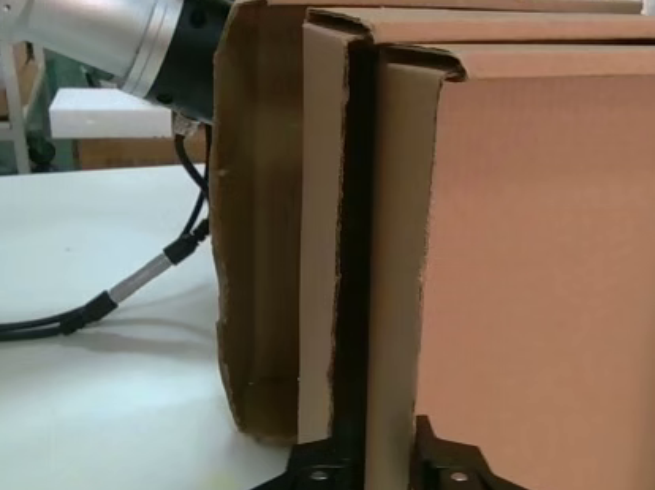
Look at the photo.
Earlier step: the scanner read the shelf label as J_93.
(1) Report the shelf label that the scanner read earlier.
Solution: The scanner read the shelf label as J_93.
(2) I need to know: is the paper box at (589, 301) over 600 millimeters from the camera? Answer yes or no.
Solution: No
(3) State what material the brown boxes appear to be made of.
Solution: The brown boxes appear to be made of corrugated cardboard.
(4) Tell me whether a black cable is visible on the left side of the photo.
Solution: Yes, a black cable is visible on the left side.
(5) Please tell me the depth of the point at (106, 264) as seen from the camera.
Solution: Around 509 millimeters
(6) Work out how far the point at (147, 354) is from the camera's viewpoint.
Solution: Around 420 millimeters
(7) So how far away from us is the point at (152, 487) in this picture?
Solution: Around 329 millimeters
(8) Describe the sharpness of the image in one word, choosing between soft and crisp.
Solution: Soft
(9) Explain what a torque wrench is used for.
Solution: A torque wrench is used to tighten a fastener to a specific torque.
